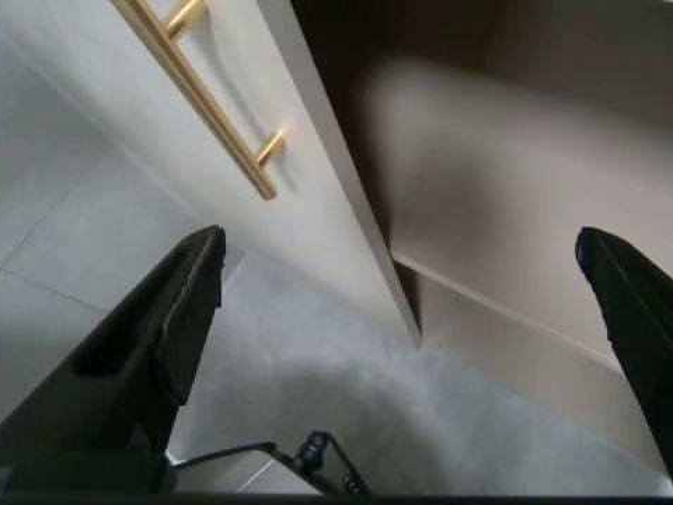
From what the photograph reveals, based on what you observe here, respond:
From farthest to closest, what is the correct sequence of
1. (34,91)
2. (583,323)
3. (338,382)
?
(338,382)
(34,91)
(583,323)

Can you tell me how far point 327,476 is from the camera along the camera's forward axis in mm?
609

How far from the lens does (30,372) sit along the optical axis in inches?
27.20

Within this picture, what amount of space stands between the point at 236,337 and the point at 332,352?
199mm

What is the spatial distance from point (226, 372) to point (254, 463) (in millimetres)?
314

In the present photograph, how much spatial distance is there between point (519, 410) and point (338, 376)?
0.989 feet

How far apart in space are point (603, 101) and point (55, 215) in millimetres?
654

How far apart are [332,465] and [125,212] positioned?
46.3 cm

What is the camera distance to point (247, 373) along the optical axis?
0.866 meters

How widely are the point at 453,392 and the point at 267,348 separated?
0.348 m

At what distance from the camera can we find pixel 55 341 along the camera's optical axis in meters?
0.701

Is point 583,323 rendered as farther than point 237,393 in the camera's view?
No

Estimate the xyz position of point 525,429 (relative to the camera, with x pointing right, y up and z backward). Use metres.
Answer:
(0.287, -0.270, -0.683)

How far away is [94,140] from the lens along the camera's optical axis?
0.610 m

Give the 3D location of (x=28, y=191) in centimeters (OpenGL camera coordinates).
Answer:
(-36.1, 7.2, -57.4)

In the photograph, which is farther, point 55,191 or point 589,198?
point 55,191

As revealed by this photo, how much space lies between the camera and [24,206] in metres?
0.579

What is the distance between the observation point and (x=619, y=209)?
1.283 ft

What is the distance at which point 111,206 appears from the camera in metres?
0.677

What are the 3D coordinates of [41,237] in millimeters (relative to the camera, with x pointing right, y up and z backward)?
(-374, 19, -618)

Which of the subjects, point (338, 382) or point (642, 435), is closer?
point (642, 435)

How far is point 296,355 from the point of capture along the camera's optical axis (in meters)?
0.849

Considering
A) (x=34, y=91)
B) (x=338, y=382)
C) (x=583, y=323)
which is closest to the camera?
(x=583, y=323)
